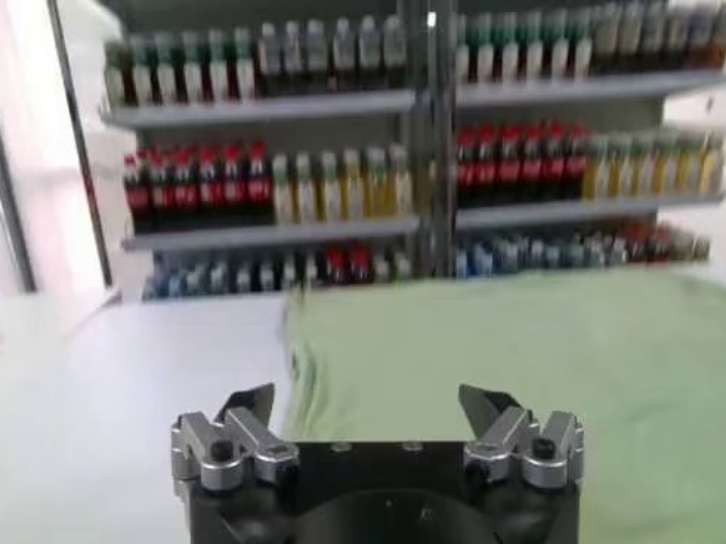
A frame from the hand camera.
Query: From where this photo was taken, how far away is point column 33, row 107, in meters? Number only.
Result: 1.96
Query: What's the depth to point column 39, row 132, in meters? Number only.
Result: 1.98
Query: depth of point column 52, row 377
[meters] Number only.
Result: 0.41
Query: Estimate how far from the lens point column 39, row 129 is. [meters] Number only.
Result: 1.97
